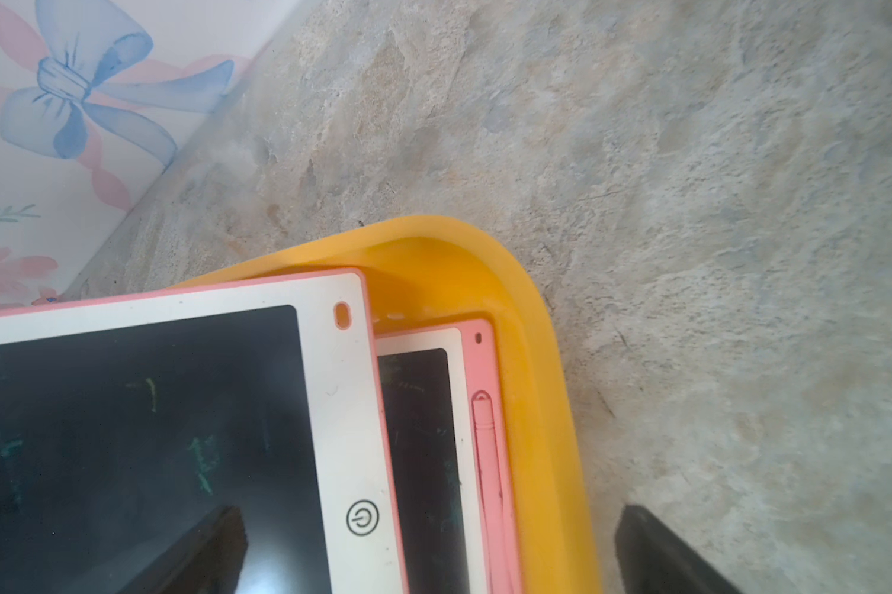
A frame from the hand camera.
Fingertips to the tablet at [90, 420], what's the distance (cm)? Round it. Just the number.

13

